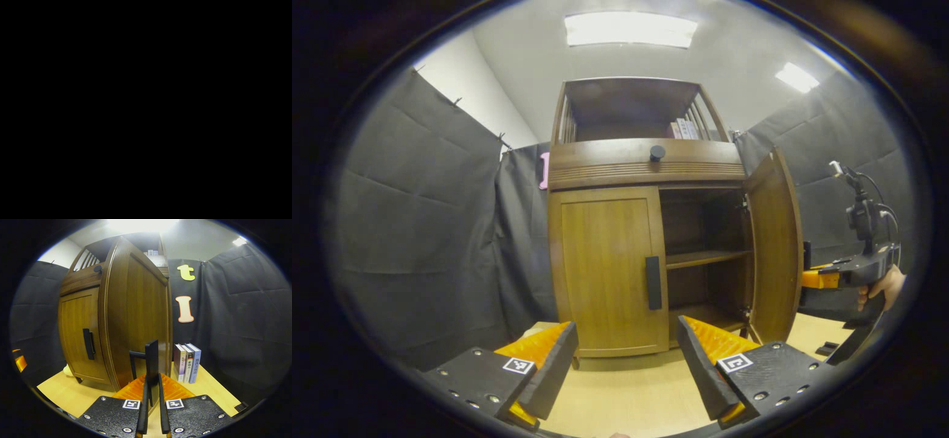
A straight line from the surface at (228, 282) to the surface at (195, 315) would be 55 centimeters long.
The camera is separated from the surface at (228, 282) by 51 centimeters.
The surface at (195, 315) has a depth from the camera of 97 centimeters.
